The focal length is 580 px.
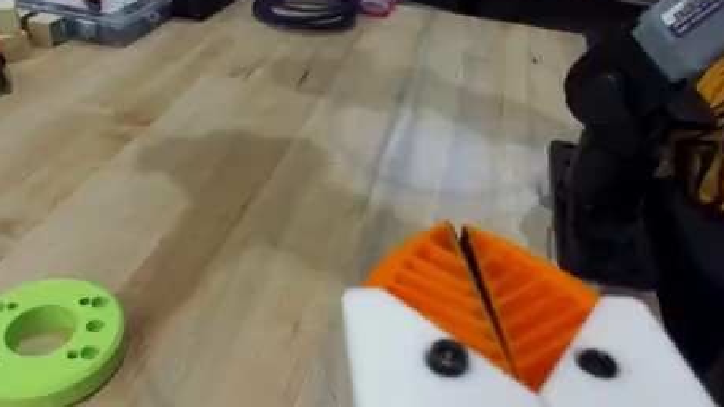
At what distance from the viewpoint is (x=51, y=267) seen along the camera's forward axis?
38.0cm

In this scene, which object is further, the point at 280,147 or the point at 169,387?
the point at 280,147

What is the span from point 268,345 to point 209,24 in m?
0.562

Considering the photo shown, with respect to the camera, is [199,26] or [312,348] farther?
[199,26]

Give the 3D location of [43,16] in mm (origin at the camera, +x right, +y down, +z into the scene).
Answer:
(-374, -220, 663)

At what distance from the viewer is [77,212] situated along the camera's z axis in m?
0.430

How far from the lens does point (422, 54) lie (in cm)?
77.5

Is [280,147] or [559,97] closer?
[280,147]

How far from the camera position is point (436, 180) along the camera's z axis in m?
0.527

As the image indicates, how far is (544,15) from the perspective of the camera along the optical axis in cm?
159.4

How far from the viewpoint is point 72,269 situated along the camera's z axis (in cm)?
38.1

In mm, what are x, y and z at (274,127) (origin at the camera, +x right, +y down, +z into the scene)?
(-87, -75, 572)

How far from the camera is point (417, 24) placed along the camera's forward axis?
86.9 centimetres

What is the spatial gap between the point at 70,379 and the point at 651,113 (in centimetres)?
40.5

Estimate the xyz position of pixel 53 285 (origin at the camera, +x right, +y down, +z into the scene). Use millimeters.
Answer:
(-188, 50, 340)

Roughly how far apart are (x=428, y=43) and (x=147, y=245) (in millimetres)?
533

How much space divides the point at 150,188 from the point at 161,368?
0.185 meters

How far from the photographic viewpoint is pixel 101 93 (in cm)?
58.9

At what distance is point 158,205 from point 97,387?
0.573 feet

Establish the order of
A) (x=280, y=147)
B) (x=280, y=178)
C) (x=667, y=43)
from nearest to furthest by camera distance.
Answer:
(x=667, y=43) → (x=280, y=178) → (x=280, y=147)

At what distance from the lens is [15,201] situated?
0.431 metres

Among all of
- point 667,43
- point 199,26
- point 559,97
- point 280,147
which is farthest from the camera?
point 199,26

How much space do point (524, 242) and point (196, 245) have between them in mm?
255
